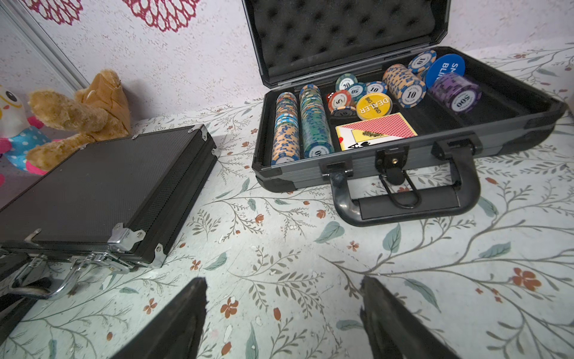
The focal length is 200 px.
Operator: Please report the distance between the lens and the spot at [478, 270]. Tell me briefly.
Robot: I'd say 16.4 cm.
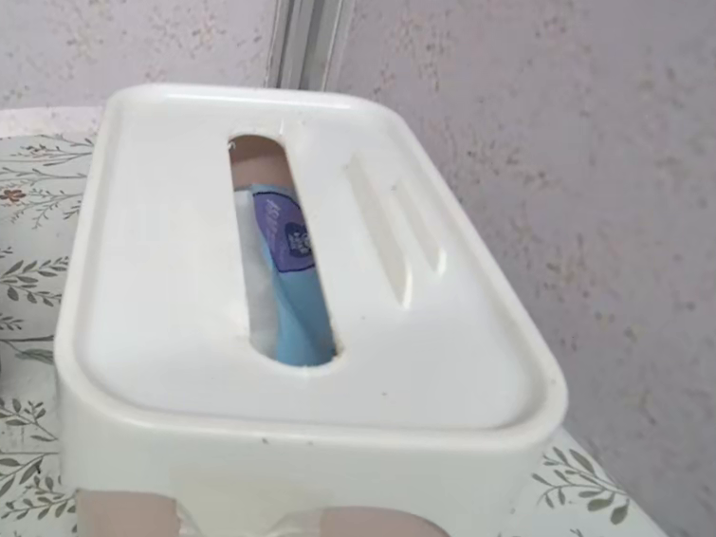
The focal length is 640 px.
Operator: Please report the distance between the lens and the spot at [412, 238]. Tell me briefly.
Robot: I'd say 21.8 cm.
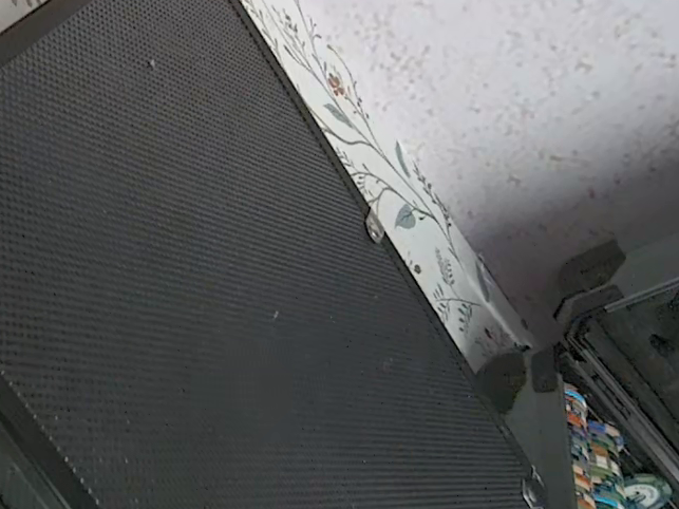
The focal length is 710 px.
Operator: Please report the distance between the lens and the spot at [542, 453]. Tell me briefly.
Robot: I'd say 46.1 cm.
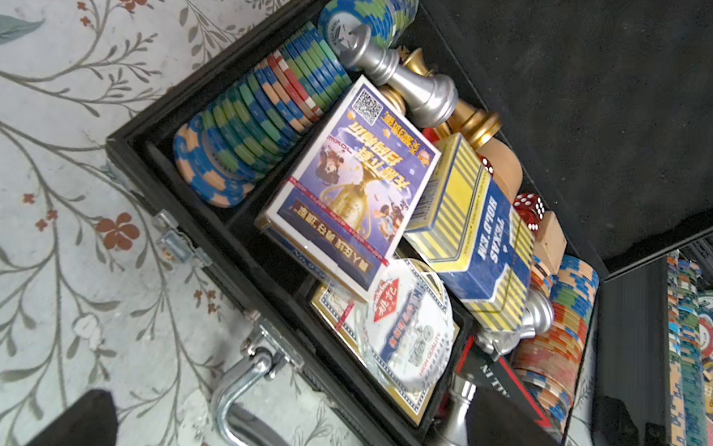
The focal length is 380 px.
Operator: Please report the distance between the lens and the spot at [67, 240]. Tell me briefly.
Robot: I'd say 13.4 cm.
